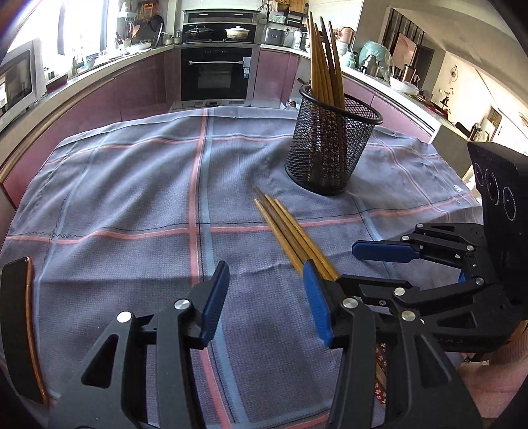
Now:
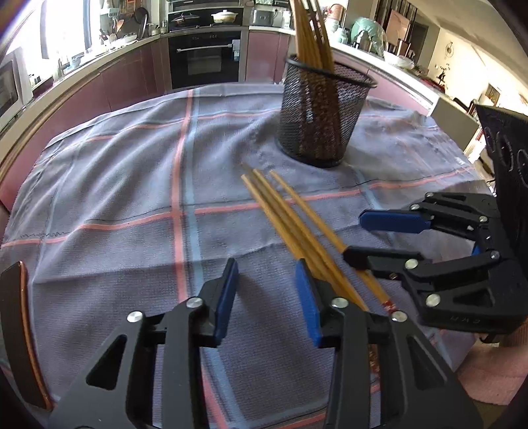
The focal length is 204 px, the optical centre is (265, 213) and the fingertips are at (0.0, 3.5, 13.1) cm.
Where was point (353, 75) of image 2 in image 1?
[361, 110]
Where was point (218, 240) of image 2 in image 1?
[232, 258]
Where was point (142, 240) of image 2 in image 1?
[159, 252]
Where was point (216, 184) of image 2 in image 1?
[230, 205]
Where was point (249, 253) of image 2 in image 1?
[259, 271]
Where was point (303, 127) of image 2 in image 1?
[311, 157]
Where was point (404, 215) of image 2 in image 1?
[394, 246]
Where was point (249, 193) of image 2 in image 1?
[260, 216]
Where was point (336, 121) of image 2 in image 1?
[342, 153]
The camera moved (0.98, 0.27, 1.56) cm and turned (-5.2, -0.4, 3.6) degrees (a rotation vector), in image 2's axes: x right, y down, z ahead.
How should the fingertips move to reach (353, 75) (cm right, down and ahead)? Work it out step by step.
Match in image 1: (361, 110)
Lens distortion: too large to triangulate
Depth by eye ≈ 16.4 cm
Right of the camera ≈ 9.4 cm
Down from the camera ≈ -14.7 cm
Offset = (right, down, depth) − fingertips = (9.4, -14.7, 16.4) − (0.0, 3.5, 13.1) = (9.4, -18.2, 3.3) cm
Is that point where the fingertips would close? no
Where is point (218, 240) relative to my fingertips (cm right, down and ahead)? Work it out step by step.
Match in image 1: (232, 258)
Lens distortion: small
With the camera's turn undone = (232, 258) rotated by (5.2, 0.4, -3.6) degrees = (236, 241)
Disparity in x = 236 − 218 = 18 px
Pixels from centre = 236 − 265 = -29 px
Depth = (focal length × move right − pixels from centre × move ahead) / disparity = (204 × 0.98 − (-29) × 1.56) / 18 = (199.92 − (-45.24)) / 18 = 245.16 / 18 = 13.6 cm
Right of the camera = (x − centre x) × depth / focal length = (218 − 265) × 13.6 / 204 = -3.1 cm
Down from the camera = (y − centre y) × depth / focal length = (240 − 213) × 13.6 / 204 = 1.8 cm
Offset = (right, down, depth) − fingertips = (-3.1, 1.8, 13.6) − (0.0, 3.5, 13.1) = (-3.1, -1.7, 0.5) cm
Is that point where the fingertips would close? maybe
